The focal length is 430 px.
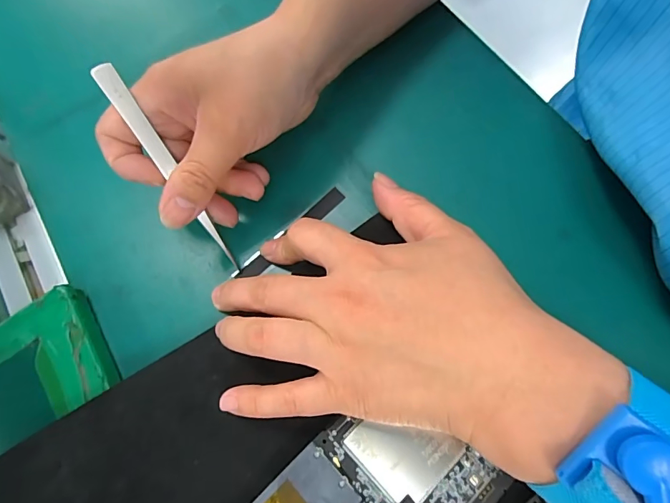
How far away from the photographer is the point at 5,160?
0.933 feet

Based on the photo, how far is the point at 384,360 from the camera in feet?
0.580

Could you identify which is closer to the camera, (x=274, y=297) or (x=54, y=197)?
(x=274, y=297)

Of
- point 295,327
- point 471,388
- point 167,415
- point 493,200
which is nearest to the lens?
point 471,388

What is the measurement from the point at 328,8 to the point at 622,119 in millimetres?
151

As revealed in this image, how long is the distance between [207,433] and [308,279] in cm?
9.1

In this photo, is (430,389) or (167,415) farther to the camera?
(167,415)

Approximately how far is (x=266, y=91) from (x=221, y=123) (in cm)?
2.7

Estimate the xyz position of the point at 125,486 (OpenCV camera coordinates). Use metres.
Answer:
(-0.097, 0.109, 0.198)

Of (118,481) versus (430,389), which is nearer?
(430,389)

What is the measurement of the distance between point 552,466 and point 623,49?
0.611ft

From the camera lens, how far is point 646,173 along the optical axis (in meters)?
0.194

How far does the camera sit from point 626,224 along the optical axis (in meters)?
0.238

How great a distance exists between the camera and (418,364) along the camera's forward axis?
17.2 cm

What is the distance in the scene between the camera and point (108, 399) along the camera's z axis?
0.213m

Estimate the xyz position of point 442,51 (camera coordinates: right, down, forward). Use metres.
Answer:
(0.069, -0.129, 0.282)

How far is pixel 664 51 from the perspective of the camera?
0.192 m

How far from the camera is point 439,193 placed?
0.263 metres

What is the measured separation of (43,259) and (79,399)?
0.102 metres

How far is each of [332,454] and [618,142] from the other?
0.197 metres

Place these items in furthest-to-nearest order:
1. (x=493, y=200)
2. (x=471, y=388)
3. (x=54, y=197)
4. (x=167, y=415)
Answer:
(x=54, y=197), (x=493, y=200), (x=167, y=415), (x=471, y=388)

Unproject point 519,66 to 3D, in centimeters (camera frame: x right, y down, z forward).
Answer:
(45.3, -45.4, 108.4)

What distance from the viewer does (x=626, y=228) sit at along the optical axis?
23.7cm
